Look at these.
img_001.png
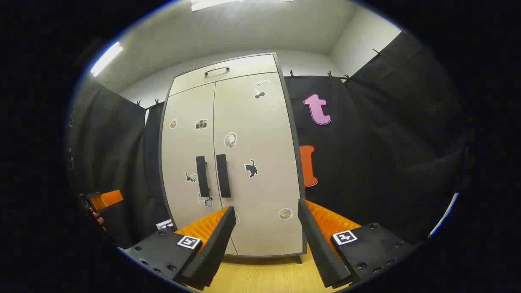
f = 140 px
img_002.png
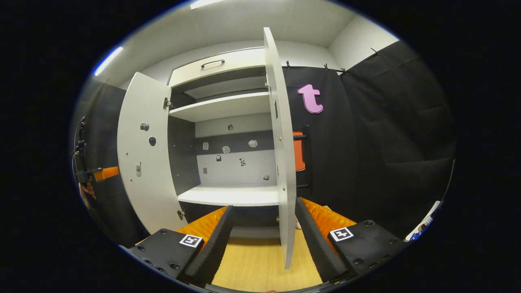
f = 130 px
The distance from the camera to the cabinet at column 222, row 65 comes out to 57 cm.
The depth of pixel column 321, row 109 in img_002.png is 110 cm.
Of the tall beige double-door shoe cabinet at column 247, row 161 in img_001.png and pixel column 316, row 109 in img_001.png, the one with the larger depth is pixel column 316, row 109 in img_001.png.
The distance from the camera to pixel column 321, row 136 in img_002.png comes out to 110 cm.
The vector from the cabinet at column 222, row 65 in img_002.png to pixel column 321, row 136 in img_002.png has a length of 102 cm.
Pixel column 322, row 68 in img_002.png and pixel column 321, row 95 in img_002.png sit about 43 cm from each other.
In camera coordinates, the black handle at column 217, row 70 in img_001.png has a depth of 49 cm.
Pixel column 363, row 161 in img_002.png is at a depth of 97 cm.
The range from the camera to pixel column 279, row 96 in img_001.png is 43 cm.
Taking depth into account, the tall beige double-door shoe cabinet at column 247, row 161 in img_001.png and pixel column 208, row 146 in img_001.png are 15 cm apart.
